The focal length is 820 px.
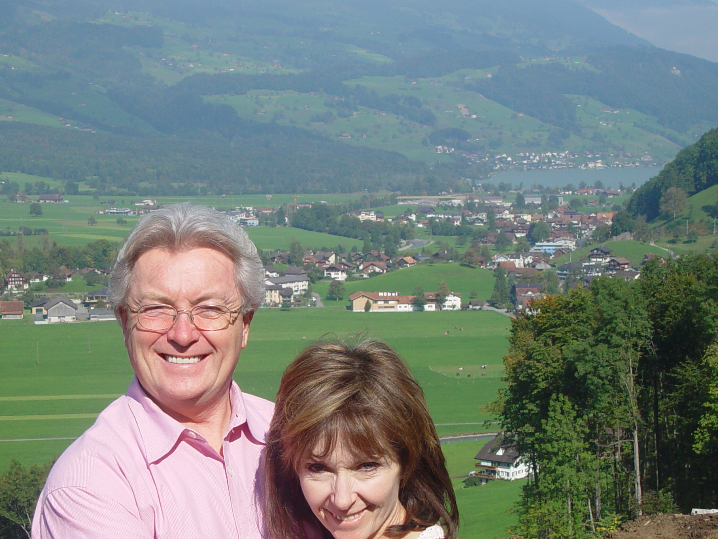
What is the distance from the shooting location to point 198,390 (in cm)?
219

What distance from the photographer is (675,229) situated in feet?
252

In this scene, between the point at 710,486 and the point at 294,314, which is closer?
the point at 710,486

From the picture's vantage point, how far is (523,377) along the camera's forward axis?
1996cm

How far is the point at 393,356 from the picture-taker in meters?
2.15

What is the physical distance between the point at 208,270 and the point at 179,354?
243mm

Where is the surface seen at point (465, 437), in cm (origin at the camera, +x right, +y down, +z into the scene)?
(512, 813, 3974)

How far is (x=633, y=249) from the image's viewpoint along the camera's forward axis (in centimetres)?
7537

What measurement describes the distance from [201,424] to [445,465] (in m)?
0.69

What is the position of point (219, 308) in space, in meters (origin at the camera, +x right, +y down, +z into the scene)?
(-0.39, 0.11, 2.25)

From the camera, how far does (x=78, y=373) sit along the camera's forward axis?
5751cm

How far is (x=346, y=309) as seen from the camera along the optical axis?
253ft

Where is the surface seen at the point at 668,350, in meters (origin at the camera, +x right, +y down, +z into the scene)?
(7.46, 1.98, 20.49)

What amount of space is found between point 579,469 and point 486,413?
73.7ft

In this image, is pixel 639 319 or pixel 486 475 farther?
pixel 486 475

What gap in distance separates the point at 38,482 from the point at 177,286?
1095 inches

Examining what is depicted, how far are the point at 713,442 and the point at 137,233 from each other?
16.3 metres

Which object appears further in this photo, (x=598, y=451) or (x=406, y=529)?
(x=598, y=451)

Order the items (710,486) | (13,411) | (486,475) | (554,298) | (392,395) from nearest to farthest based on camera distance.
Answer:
(392,395) < (710,486) < (554,298) < (486,475) < (13,411)

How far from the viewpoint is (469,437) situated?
4007cm

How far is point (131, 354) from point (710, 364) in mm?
16645

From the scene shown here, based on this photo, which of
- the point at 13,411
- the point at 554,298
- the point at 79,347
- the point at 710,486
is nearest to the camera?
the point at 710,486

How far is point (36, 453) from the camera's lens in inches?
1555
